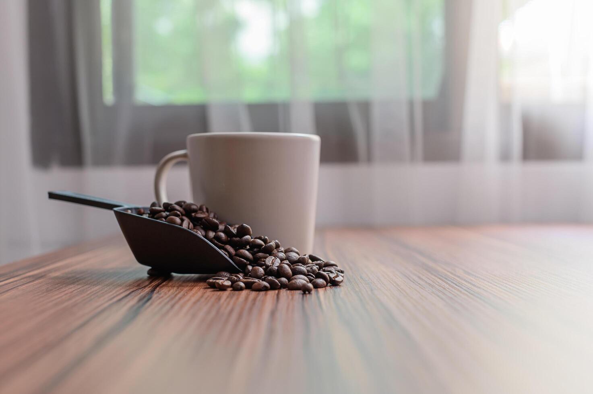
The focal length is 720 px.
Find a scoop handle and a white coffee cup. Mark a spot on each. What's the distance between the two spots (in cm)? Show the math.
Scoop handle: pixel (85, 200), depth ≈ 45.7 cm
White coffee cup: pixel (254, 181), depth ≈ 45.0 cm
Offset across the image ≈ 10.8 cm
Depth offset = 45.7 - 45.0 = 0.7 cm
Straight-line distance = sqrt(offset across the image^2 + depth offset^2) = sqrt(10.8^2 + 0.7^2) = 10.8 cm
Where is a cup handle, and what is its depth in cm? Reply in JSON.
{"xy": [165, 172], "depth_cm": 50.9}
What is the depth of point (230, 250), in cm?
42.2
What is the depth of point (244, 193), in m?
0.45
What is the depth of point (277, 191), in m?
0.46
